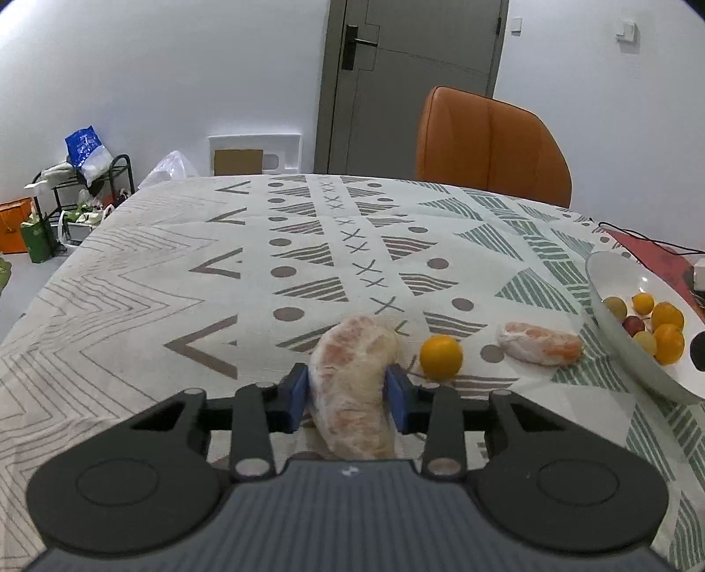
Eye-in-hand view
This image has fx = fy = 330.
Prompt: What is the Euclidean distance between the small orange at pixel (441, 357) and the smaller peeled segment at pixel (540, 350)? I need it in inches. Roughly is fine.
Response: About 3 in

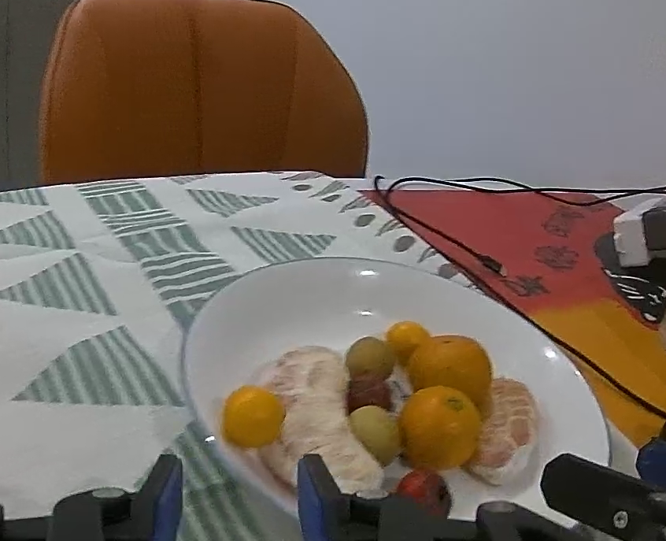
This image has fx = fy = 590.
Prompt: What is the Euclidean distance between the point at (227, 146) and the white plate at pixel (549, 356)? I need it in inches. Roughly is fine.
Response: About 24 in

